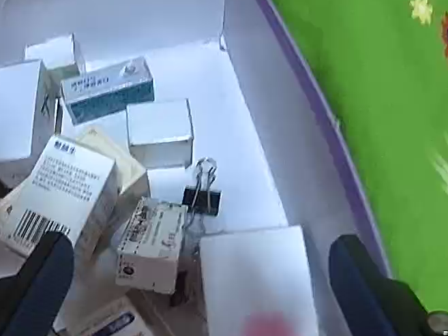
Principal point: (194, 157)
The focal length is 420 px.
### Estimate the offset from the camera to the black binder clip in centimeters, expressed along x right, y down, z forward.
[0.1, 4.8, 28.9]

